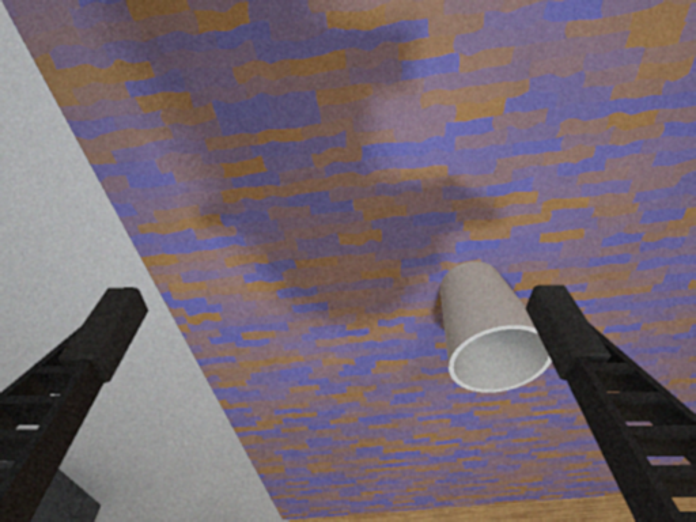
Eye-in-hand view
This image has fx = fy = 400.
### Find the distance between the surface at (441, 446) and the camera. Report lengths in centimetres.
about 47 centimetres

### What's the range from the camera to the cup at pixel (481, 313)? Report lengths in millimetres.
about 251 millimetres

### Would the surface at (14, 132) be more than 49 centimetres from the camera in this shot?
yep

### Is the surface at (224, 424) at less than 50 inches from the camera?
nope

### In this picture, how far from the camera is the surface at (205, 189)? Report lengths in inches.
about 10 inches

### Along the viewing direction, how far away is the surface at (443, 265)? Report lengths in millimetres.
about 304 millimetres

